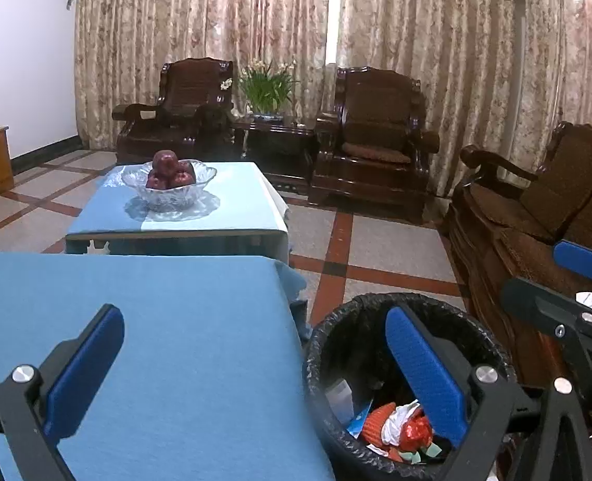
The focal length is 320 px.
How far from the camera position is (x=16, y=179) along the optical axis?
2236 mm

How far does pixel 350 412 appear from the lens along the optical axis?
54.9 centimetres

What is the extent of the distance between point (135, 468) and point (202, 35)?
10.419ft

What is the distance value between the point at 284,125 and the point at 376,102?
2.650ft

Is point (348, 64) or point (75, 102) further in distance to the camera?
point (75, 102)

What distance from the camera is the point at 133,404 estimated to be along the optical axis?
0.334 m

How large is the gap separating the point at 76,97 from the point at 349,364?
13.854 feet

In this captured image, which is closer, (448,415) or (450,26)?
(448,415)

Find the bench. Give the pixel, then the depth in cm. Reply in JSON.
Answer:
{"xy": [46, 321], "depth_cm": 41.0}

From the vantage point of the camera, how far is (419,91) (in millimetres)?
2288

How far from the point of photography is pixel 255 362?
1.427 feet

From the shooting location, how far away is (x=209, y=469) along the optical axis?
282 mm

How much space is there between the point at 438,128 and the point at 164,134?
2332 millimetres

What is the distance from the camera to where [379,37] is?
2.258 meters

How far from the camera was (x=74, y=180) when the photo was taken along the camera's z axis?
229.4 centimetres

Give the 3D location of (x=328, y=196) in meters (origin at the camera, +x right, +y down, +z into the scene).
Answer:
(0.232, -0.305, 2.225)

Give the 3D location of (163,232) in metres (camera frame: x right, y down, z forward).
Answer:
(-0.318, -0.016, 0.729)
